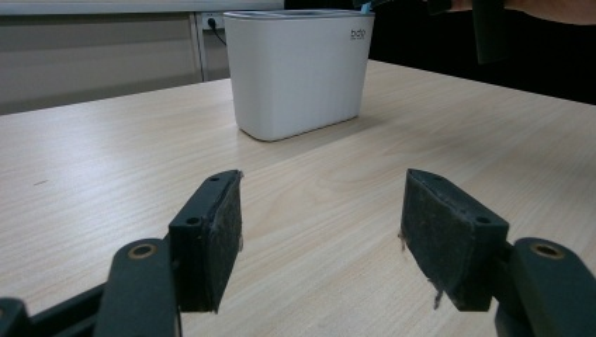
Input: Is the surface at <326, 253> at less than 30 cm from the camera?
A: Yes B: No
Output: A
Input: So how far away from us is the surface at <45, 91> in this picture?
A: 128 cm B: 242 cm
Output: A
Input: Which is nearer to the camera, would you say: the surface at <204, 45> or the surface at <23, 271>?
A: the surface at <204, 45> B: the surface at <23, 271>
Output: B
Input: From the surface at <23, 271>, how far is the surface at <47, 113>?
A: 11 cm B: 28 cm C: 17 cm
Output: B
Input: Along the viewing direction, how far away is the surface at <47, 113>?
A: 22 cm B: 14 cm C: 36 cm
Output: C
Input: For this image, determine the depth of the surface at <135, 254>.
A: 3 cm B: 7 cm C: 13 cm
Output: B
